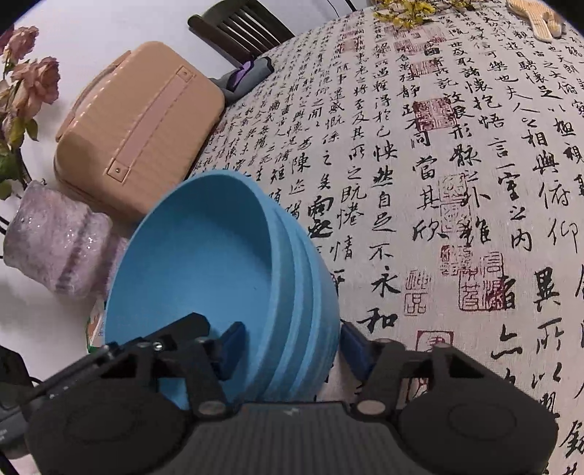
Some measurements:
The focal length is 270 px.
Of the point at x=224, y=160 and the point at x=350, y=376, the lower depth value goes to the point at x=350, y=376.
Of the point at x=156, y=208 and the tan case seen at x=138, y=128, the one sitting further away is the tan case seen at x=138, y=128.
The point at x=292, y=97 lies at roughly 14 in from the camera.
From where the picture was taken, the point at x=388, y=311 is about 7 in away.
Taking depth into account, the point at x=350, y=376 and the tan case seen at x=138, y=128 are 18 in apart.
